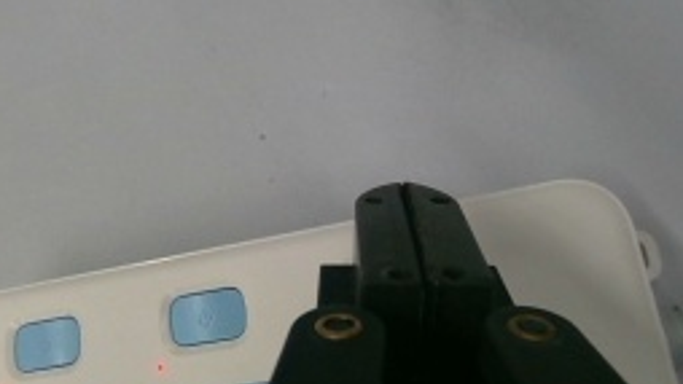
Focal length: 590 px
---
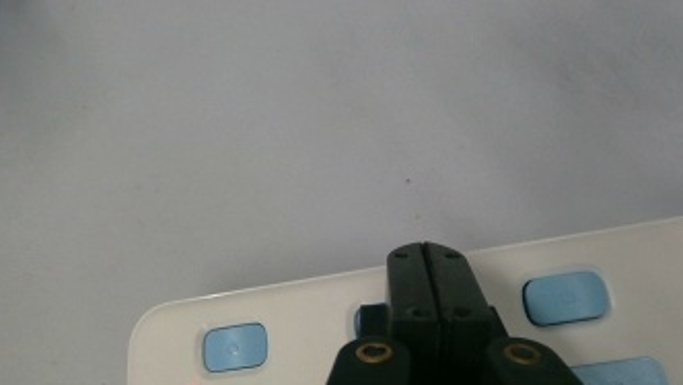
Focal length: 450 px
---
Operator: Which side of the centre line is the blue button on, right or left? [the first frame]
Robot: left
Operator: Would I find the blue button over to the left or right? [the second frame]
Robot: right
